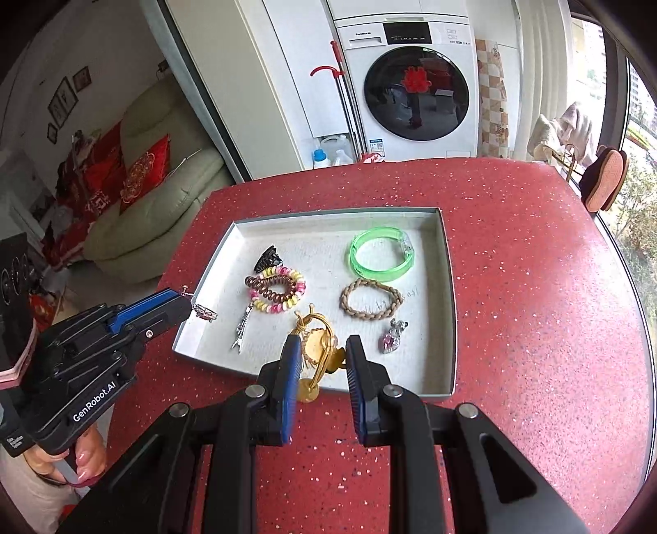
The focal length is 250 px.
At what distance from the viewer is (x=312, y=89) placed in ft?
3.115

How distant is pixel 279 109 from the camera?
2.588 ft

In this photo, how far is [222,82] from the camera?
68.9 centimetres

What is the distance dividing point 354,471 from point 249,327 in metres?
0.192

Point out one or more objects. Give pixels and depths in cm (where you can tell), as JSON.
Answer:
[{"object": "green bangle", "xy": [382, 255]}, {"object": "tray", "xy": [448, 288], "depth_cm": 21.8}, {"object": "red speckled bench", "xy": [534, 288], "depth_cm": 21.0}, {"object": "silver hair clip", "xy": [242, 331], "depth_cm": 27.7}, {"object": "braided tan bracelet", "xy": [372, 304]}, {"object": "pink crystal charm", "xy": [394, 337], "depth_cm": 21.9}]

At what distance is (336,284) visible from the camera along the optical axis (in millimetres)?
282

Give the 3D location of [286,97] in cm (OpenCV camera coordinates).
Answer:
(-14.9, -77.1, 84.8)

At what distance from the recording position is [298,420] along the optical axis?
0.210 metres

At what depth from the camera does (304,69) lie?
0.859 meters

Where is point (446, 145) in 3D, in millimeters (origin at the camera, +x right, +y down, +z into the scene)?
(637, -688, 1032)

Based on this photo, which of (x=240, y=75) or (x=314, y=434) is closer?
(x=314, y=434)

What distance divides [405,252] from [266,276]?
6.62 inches

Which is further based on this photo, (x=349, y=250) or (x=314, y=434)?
(x=349, y=250)

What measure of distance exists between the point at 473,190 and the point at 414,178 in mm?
99

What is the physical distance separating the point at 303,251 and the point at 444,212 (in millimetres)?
201

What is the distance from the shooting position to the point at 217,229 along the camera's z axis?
432 millimetres

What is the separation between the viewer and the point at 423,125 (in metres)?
0.974

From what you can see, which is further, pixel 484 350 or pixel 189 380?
pixel 189 380
